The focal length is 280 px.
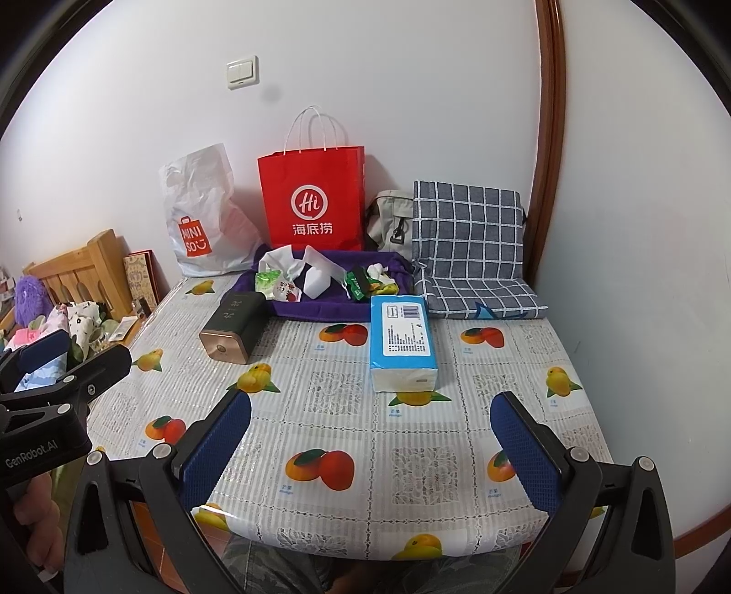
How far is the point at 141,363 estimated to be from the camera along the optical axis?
405 mm

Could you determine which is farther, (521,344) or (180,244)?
(180,244)

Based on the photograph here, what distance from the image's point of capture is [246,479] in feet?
0.906

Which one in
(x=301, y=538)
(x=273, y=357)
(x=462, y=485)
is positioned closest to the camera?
(x=301, y=538)

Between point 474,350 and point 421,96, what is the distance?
59.8 centimetres

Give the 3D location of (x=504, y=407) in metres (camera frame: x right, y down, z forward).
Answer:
(0.050, 0.037, 0.094)

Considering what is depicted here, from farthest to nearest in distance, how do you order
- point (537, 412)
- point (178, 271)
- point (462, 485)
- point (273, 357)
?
point (178, 271) > point (273, 357) > point (537, 412) > point (462, 485)

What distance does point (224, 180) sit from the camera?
20.06 inches

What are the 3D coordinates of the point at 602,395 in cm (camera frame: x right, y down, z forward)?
(49.0, 17.9, 42.9)

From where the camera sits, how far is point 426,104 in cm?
54.6

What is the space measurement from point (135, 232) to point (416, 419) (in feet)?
3.594

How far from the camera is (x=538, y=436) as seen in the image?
0.236ft

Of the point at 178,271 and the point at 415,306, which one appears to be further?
the point at 178,271

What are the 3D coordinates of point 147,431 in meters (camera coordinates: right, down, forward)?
(-0.347, 0.186, 0.302)

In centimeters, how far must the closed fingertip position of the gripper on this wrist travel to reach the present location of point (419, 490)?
22.9

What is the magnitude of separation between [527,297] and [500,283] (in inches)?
3.08

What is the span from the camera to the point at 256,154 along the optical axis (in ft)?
2.040

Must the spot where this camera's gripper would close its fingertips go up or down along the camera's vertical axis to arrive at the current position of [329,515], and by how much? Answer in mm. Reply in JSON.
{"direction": "down", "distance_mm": 190}

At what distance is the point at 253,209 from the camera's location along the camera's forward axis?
28.22 inches

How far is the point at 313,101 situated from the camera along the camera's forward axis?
1.783 ft

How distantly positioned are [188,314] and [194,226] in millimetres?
199

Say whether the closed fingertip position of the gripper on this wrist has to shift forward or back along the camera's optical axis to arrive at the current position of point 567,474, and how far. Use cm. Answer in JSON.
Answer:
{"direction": "back", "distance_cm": 7.4}

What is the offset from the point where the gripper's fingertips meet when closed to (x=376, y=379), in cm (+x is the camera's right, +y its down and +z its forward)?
(0.6, 5.5, 24.0)

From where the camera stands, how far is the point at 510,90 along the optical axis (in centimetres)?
49.3

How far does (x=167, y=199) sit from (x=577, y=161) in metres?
0.978

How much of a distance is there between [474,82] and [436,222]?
0.411 metres
